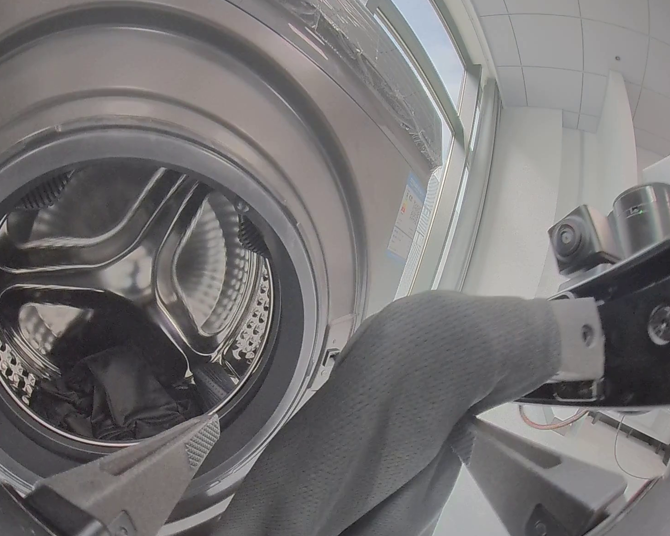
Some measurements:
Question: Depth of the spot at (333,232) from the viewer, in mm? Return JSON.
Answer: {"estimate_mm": 231}

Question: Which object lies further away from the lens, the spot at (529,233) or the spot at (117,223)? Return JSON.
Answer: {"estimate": "spot at (529,233)"}

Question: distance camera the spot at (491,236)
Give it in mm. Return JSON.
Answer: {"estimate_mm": 1995}

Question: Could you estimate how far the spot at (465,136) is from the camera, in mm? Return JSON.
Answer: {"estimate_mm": 1937}

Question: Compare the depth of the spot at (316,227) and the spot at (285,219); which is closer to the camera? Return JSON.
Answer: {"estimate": "spot at (285,219)"}

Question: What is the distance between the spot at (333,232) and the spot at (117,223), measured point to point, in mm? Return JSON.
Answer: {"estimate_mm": 340}

